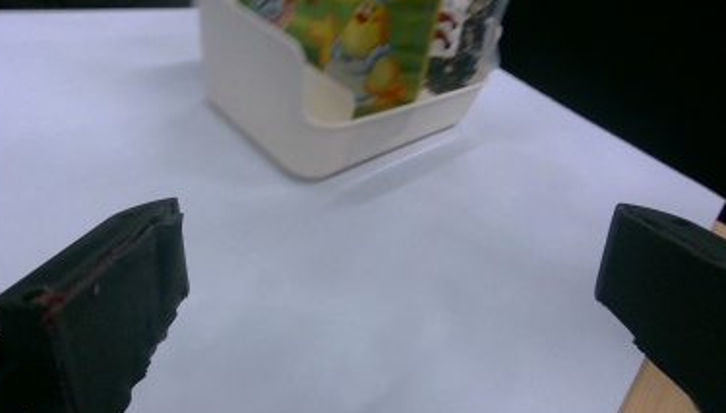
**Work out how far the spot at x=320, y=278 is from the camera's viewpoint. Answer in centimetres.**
22.8 cm.

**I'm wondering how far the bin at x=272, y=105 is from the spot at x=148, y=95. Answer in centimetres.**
11.7 cm.

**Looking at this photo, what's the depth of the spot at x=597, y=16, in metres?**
0.723 m.

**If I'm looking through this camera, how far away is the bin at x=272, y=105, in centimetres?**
25.7 cm.

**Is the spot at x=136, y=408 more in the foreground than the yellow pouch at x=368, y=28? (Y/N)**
Y.

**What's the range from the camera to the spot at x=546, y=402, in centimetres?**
21.1 cm.

